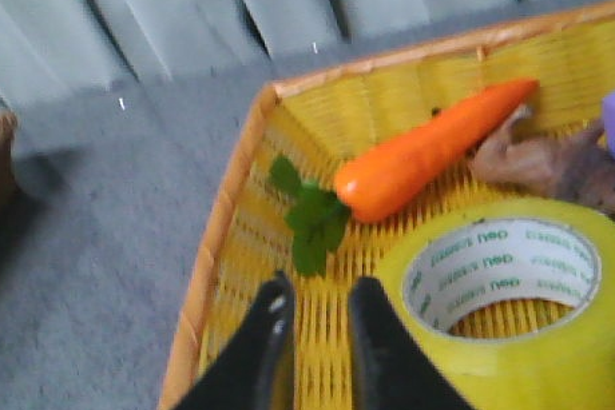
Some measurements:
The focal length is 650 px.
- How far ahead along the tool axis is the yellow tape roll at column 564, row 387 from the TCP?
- About 3in.
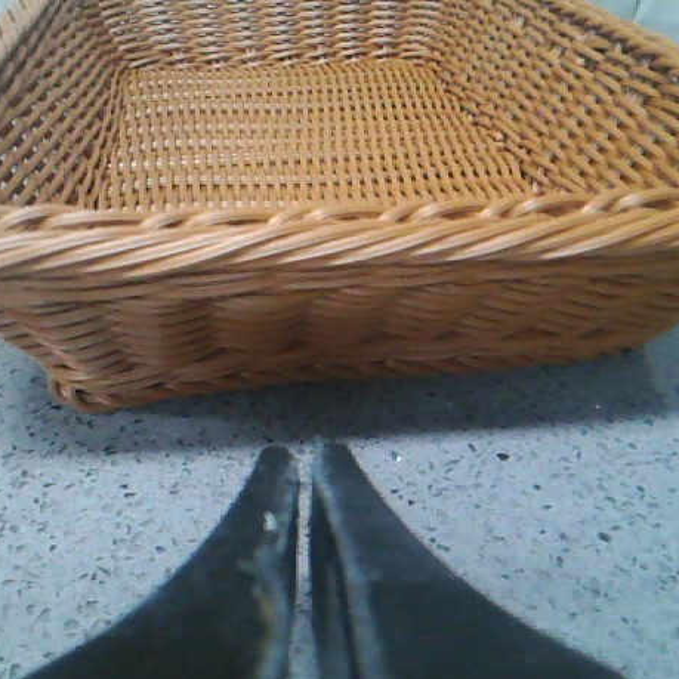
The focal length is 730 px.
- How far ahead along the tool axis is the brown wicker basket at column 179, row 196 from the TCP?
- About 7in.
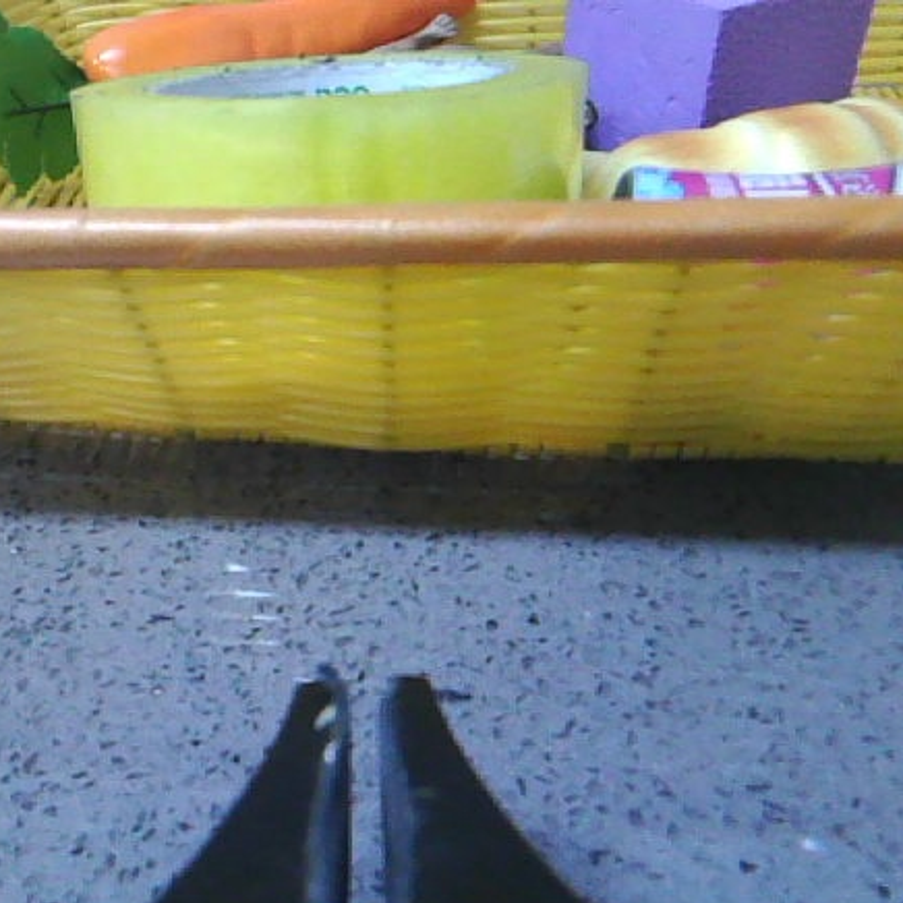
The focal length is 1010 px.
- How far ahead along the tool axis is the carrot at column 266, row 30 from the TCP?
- About 11in.
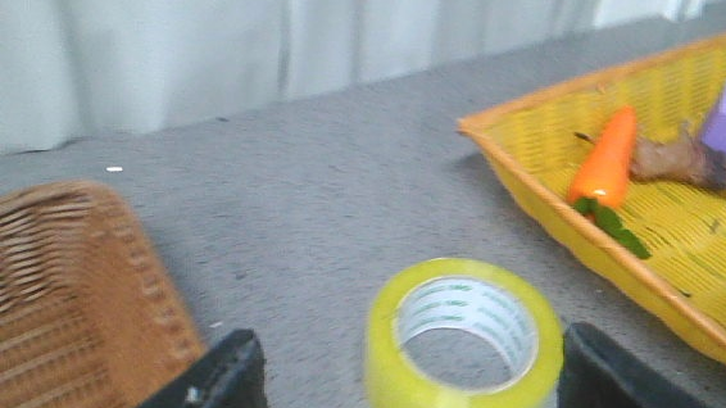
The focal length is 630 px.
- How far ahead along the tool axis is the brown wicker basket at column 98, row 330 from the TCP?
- About 9in.
